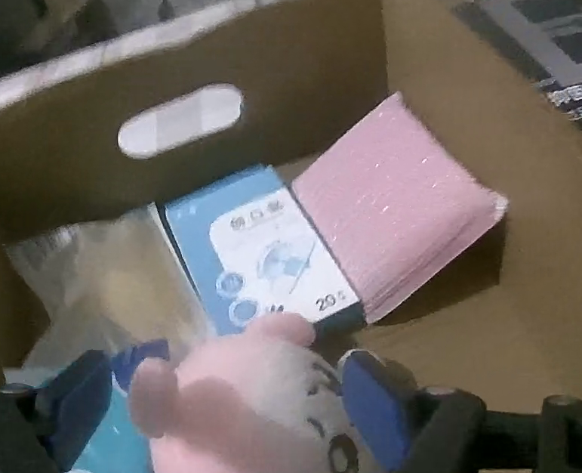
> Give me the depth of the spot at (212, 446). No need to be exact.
About 17 centimeters
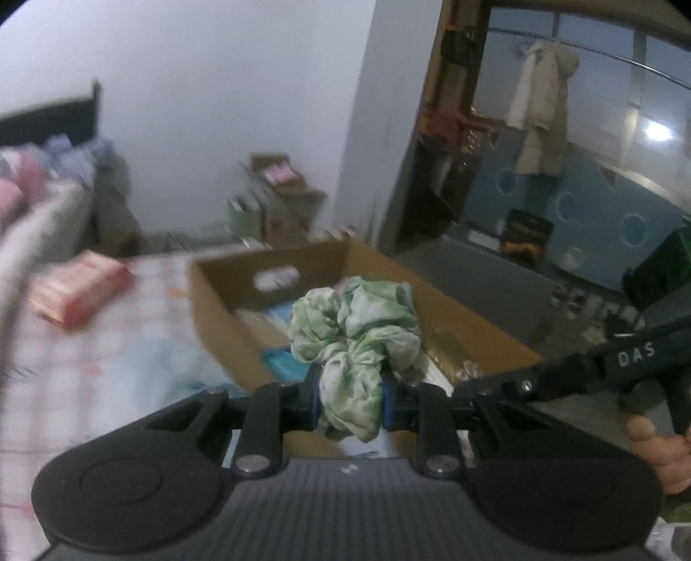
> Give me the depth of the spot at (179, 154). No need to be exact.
About 159 centimeters
